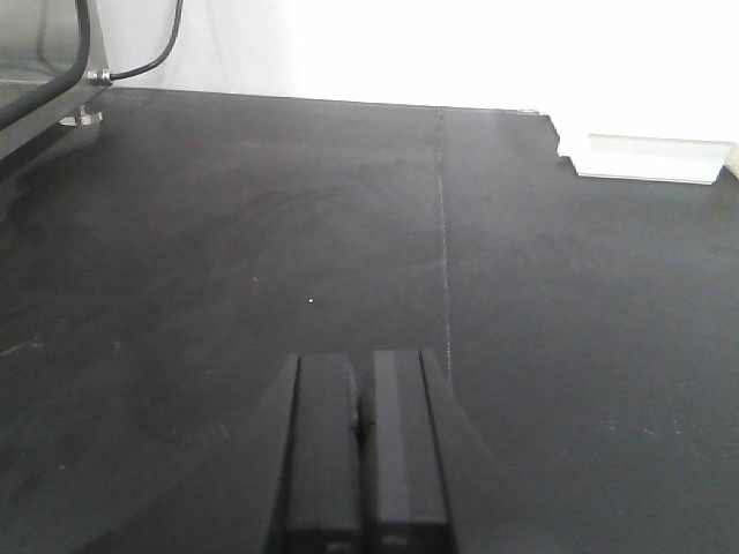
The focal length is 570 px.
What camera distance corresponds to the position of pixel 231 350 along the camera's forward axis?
0.348 m

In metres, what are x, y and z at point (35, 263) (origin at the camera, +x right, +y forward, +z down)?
(-0.237, 0.422, 0.007)

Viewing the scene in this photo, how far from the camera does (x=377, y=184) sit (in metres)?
0.555

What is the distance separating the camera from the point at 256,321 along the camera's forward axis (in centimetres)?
37.2

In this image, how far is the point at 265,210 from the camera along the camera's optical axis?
0.502 metres

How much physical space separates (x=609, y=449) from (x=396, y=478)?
0.257 metres

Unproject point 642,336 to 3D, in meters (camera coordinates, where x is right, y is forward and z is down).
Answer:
(0.185, 0.370, 0.054)

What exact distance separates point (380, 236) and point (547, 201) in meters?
0.172

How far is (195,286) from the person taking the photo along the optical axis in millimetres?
403

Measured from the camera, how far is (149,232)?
1.524 ft

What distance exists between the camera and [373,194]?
21.04 inches

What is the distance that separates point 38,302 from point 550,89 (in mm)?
631

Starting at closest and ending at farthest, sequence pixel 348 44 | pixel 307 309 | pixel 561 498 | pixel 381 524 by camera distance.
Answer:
pixel 381 524, pixel 561 498, pixel 307 309, pixel 348 44

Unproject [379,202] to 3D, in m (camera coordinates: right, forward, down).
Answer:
(0.021, 0.521, -0.047)

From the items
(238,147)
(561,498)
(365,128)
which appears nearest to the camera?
(561,498)

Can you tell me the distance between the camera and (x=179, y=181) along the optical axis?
548mm

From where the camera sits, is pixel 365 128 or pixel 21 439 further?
pixel 365 128

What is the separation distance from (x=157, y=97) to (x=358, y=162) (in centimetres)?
33.2

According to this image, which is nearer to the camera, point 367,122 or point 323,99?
point 367,122

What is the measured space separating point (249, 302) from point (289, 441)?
0.311 metres

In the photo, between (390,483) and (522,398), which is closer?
(390,483)

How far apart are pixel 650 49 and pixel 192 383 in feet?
2.155

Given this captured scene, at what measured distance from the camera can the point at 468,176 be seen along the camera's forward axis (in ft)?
1.885
